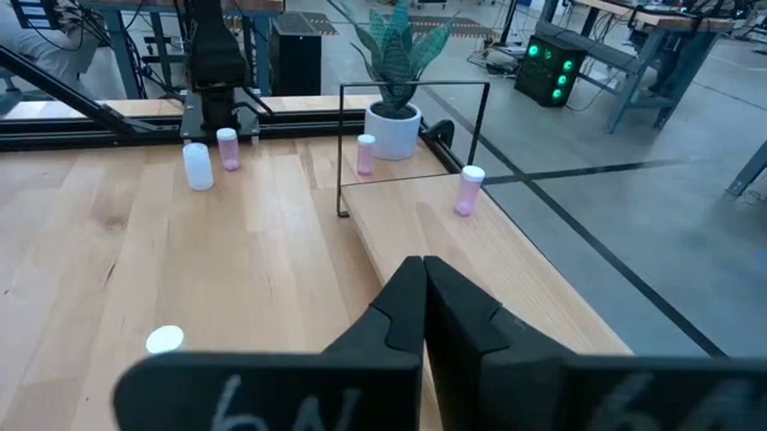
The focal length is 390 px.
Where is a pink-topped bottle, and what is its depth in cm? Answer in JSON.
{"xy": [224, 135], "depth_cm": 57.4}
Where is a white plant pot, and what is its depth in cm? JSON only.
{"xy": [396, 132], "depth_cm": 65.8}
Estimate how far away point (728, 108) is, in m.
4.01
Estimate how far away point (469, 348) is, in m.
0.07
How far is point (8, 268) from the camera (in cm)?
41.3
